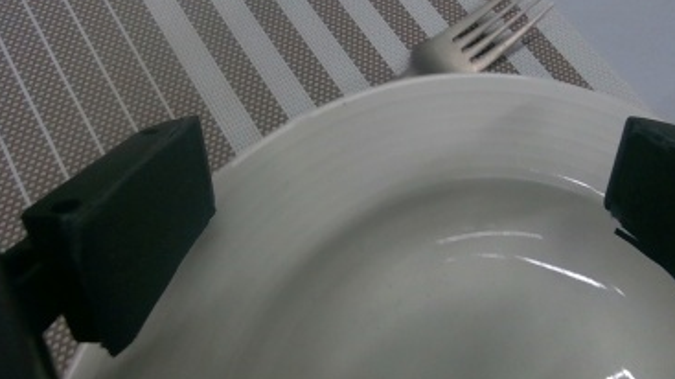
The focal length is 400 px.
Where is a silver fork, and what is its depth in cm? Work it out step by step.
Position in the image: (466, 46)
Edge pixels: (462, 18), (491, 63)
Apparent size = √((491 - 462)² + (63 - 18)²) = 54 px
Real size ≈ 2.4 cm
Depth = focal length × real size / apparent size = 400 × 2.4 / 54 = 17.8 cm
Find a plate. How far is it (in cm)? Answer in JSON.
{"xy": [407, 260], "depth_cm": 12.4}
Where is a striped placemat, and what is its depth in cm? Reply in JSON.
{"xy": [149, 34], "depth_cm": 15.0}
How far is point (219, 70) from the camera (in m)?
0.149
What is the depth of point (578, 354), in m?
0.125
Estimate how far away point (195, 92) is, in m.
0.145
